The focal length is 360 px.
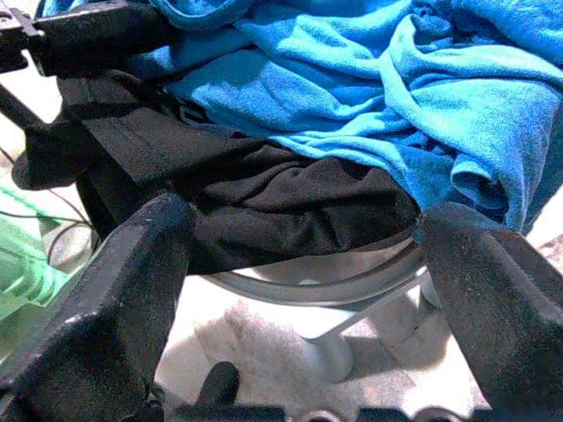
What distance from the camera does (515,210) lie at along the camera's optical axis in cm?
13.3

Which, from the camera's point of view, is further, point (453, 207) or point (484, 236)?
point (453, 207)

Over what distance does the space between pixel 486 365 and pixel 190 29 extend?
20.4 centimetres

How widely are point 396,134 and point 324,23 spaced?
7.7 centimetres

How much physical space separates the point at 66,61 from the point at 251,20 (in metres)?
0.099

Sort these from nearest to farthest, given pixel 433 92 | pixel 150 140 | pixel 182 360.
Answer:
pixel 433 92
pixel 150 140
pixel 182 360

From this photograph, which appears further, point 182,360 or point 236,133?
point 182,360

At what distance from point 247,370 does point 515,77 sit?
70.0cm

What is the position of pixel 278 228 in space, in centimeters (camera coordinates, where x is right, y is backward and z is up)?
(-0.1, -17.1, -1.0)

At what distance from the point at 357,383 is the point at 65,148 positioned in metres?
0.630

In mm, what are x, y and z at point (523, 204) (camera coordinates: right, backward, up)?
(91, -133, 1)

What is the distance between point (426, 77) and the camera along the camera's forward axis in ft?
0.503

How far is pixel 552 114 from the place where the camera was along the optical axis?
0.136 m

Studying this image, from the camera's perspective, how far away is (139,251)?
0.069 metres

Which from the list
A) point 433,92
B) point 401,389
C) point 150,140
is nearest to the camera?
point 433,92

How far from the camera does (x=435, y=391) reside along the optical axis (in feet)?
2.018

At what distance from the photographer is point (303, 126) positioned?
0.184 metres

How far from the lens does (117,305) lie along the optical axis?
59 mm

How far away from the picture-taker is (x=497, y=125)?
130 millimetres

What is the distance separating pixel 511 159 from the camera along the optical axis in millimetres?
126

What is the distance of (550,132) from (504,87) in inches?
1.05

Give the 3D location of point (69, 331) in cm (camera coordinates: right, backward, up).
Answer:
(-3.2, -5.4, -1.9)

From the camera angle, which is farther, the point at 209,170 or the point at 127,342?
the point at 209,170
